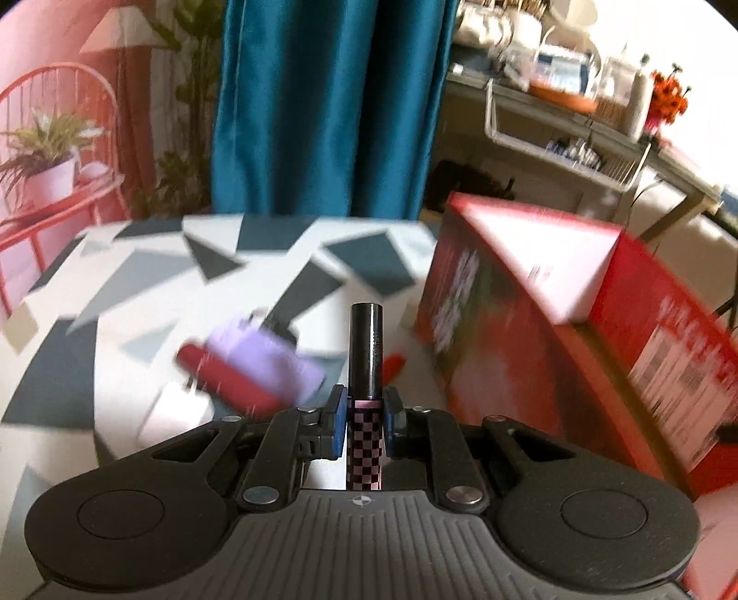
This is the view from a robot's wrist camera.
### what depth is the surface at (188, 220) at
Approx. 45.0 centimetres

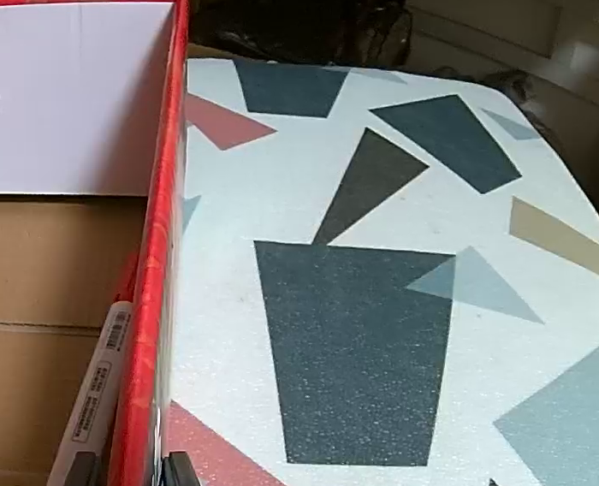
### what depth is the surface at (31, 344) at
Approx. 26.0 centimetres

